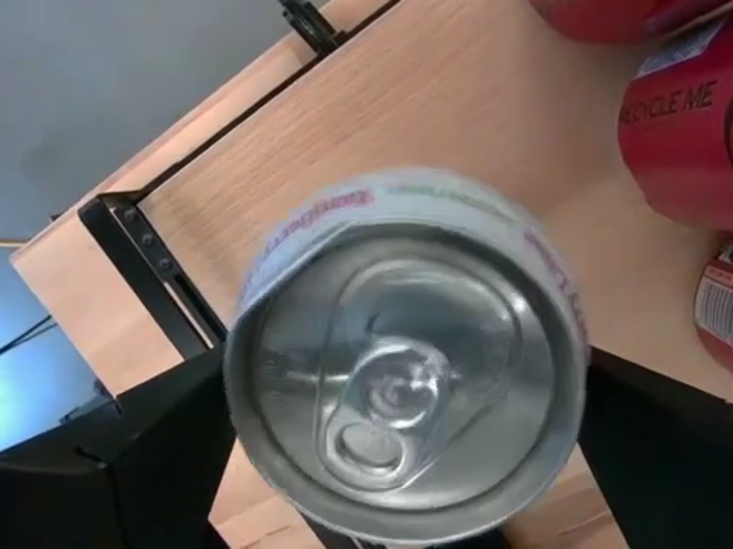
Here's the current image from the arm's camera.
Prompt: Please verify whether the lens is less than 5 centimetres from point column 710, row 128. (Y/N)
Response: N.

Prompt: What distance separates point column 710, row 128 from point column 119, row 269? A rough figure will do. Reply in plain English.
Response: Close to 18 centimetres.

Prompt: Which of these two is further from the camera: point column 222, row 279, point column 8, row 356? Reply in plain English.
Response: That's point column 8, row 356.

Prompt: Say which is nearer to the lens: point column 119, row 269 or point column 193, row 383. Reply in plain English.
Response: I'd say point column 193, row 383.

